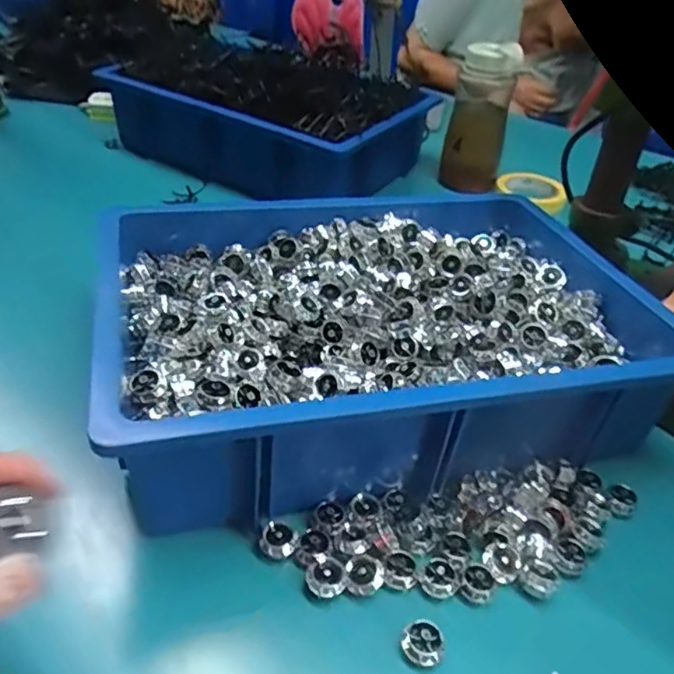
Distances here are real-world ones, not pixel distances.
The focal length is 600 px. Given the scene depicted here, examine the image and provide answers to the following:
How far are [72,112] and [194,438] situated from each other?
0.996 meters

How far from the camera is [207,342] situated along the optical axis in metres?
0.498

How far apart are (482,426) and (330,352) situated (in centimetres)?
14.6

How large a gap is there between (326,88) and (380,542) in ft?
2.571

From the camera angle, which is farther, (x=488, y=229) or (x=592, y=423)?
(x=488, y=229)

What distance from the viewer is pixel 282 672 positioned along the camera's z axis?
0.349m

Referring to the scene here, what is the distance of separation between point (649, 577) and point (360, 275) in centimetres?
31.4

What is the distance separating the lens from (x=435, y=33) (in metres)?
1.445

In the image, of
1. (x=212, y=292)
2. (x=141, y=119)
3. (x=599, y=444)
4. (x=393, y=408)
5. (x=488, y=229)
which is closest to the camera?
(x=393, y=408)

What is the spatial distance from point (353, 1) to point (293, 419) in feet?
7.188

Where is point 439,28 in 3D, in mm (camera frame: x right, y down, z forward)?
(246, -742, 1443)

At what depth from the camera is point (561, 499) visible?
0.444 metres

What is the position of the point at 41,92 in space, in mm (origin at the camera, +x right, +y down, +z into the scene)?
(-593, -492, 1206)

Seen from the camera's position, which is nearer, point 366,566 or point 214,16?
point 366,566

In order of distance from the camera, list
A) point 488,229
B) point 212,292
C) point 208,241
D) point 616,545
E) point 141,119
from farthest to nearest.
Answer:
point 141,119 → point 488,229 → point 208,241 → point 212,292 → point 616,545

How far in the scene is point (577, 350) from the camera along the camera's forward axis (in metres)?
0.493

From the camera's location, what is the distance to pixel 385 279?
1.693 feet

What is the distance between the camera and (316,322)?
0.518 meters

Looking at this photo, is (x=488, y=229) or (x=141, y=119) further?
(x=141, y=119)

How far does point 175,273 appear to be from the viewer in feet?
1.795

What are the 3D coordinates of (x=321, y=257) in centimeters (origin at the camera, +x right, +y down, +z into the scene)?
(-1.4, -7.5, 56.2)

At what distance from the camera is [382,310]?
19.36 inches

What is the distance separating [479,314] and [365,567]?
25.0 cm
